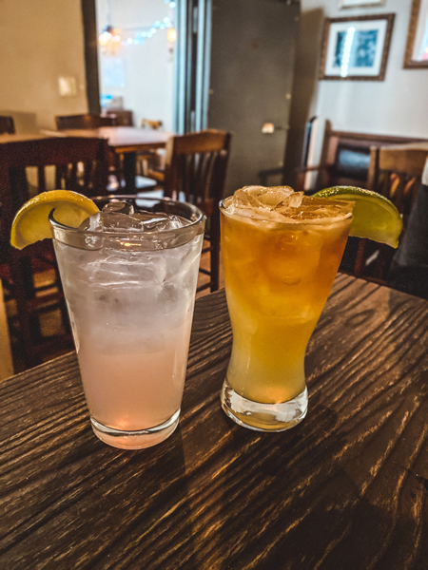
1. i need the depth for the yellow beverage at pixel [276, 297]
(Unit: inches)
14.3 inches
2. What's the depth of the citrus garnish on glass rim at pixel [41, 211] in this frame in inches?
14.1 inches
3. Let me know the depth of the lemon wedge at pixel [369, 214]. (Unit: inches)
15.1 inches
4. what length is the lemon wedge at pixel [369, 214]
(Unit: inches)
2.2 inches
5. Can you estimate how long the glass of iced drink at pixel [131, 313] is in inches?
5.7 inches
